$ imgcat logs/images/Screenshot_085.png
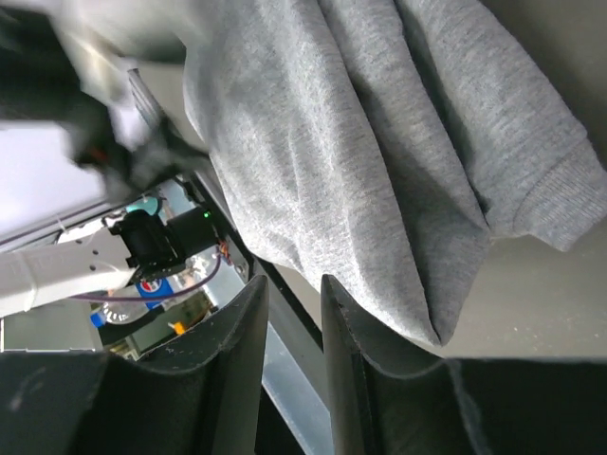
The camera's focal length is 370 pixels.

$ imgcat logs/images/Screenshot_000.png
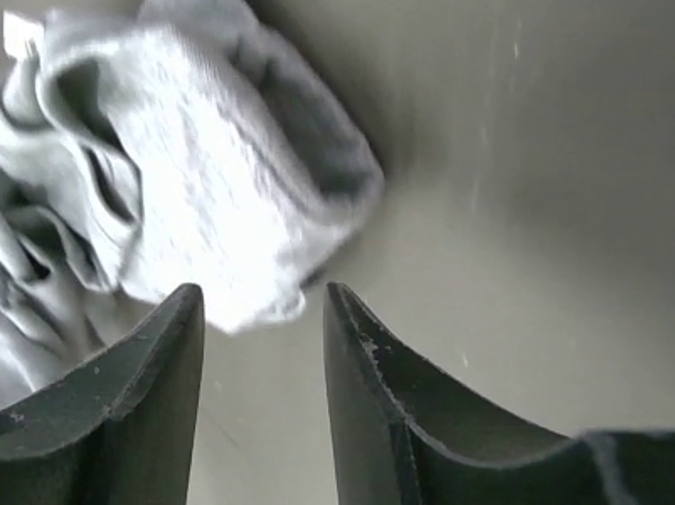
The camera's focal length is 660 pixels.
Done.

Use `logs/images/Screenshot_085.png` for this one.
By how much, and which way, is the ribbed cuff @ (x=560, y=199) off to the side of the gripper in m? right 0.079
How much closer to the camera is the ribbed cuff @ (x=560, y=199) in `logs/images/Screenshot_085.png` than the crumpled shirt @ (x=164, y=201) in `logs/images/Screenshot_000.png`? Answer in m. 0.123
